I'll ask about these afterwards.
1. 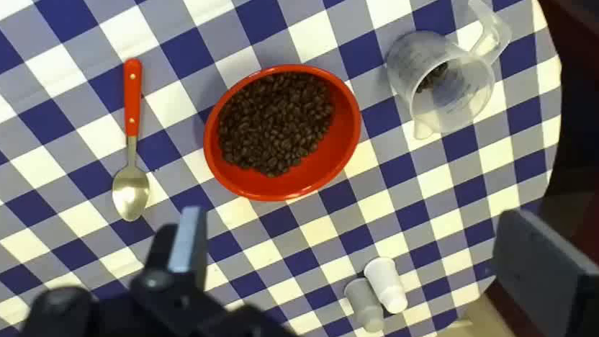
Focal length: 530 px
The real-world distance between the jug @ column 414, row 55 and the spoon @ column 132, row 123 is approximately 29.3 cm.
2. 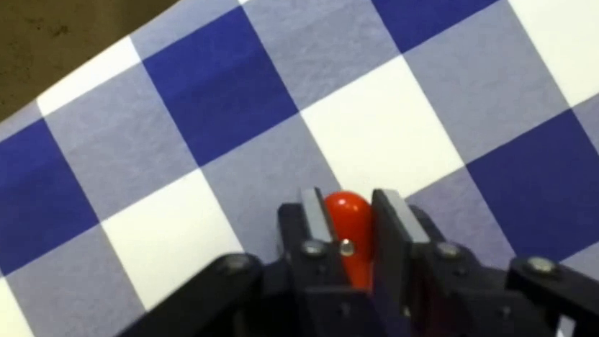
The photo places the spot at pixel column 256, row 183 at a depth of 18.9 cm.
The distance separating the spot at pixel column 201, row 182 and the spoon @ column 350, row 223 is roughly 5.7 cm.
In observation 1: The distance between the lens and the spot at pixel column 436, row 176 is 68.9 cm.
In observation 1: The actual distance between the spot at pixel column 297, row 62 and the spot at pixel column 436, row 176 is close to 25.5 cm.
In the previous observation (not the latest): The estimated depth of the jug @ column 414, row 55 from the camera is 53.0 cm.
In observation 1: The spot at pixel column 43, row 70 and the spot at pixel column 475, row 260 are 63.6 cm apart.
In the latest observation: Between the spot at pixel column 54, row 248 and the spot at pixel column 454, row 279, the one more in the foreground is the spot at pixel column 454, row 279.
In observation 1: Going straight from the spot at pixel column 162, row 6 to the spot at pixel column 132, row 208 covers 24.1 cm.
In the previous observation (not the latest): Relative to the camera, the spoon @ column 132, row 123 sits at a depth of 53.8 cm.
